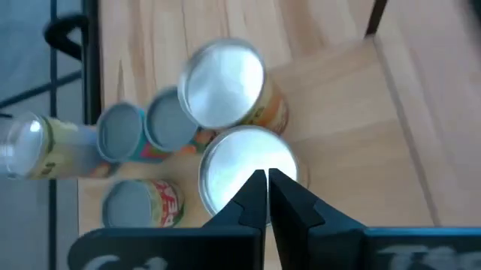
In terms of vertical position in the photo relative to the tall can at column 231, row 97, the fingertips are further down.
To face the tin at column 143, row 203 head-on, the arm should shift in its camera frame down.
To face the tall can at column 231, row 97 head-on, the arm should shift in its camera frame up.
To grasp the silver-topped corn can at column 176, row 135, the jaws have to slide left.
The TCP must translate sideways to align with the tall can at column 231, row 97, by 1.9 centimetres to the left.
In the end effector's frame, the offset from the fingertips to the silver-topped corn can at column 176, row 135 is 7.4 centimetres to the left, 2.2 centimetres down and 12.1 centimetres forward.
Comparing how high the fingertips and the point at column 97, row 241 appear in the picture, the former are higher.
